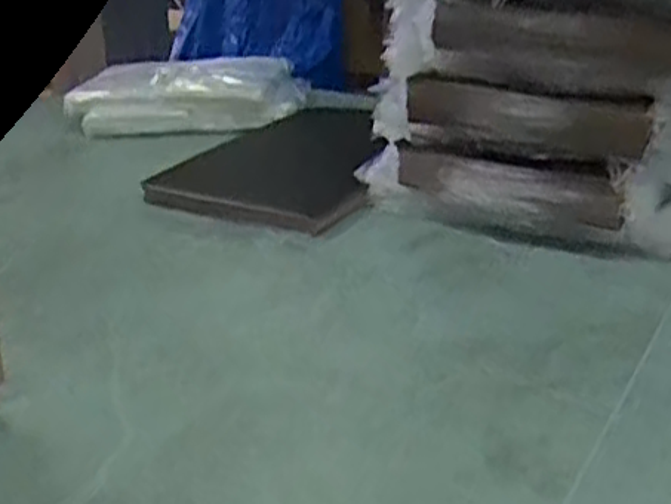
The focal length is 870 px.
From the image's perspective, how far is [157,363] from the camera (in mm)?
718

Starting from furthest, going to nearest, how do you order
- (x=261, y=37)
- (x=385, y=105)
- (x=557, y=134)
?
(x=261, y=37)
(x=385, y=105)
(x=557, y=134)

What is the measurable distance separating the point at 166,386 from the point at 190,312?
135mm

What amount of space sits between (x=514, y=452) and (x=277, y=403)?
0.600 ft

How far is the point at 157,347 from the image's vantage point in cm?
74.5

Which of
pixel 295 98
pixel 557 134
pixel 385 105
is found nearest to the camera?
pixel 557 134

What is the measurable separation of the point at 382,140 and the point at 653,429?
1.725 feet

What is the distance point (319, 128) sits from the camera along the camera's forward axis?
1.319 m

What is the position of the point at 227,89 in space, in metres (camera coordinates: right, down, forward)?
(-0.171, -0.256, 1.374)

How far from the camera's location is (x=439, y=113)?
0.928 metres

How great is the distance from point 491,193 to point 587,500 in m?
0.420

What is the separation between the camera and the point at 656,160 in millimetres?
815

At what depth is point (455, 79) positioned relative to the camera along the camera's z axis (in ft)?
2.923

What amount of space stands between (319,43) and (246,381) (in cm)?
157.9

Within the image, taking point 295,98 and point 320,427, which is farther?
point 295,98

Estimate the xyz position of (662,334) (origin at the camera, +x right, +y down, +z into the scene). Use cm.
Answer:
(28.4, 7.1, 76.2)

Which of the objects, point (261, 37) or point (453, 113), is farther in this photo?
point (261, 37)

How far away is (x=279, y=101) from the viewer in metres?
1.422

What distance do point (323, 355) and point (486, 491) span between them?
20.7 cm

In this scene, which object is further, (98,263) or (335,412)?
(98,263)

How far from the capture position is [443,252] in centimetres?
86.4

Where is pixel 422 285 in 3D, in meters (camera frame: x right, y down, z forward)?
(0.082, 0.031, 0.817)

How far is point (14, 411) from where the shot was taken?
0.664 metres
